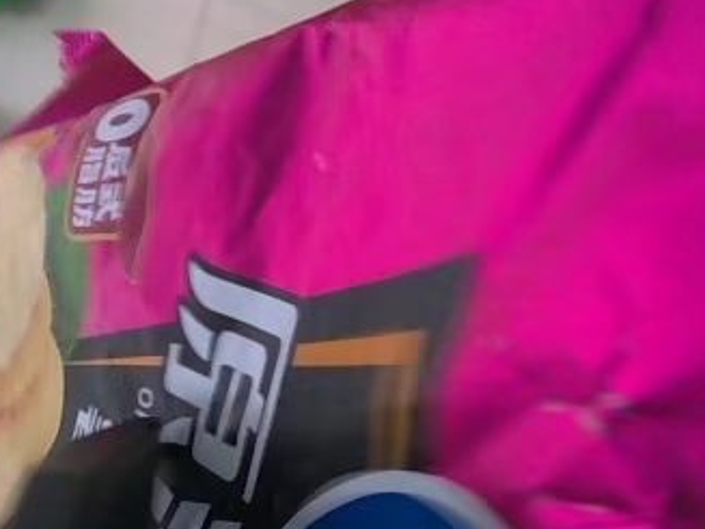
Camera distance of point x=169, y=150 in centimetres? 11.4 cm
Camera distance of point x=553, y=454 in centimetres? 6.5 cm
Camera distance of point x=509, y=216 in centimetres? 7.5 cm
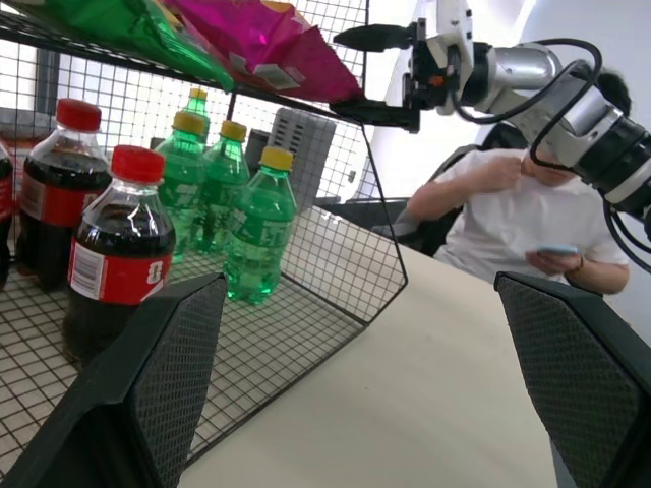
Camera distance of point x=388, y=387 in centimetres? 35.8 cm
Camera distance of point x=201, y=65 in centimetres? 20.0 cm
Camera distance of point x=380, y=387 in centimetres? 35.5 cm
